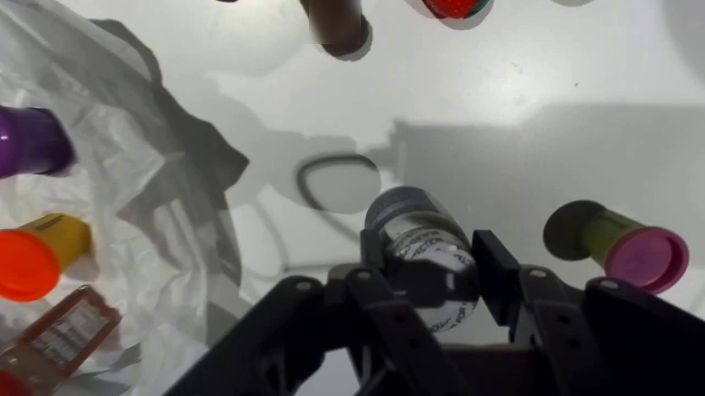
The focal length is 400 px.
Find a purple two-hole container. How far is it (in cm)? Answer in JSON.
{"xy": [35, 144], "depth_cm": 24.6}
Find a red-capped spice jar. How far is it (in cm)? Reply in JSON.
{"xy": [42, 356], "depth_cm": 26.6}
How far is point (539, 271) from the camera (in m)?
0.13
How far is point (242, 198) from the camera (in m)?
0.31
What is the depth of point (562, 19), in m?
0.27
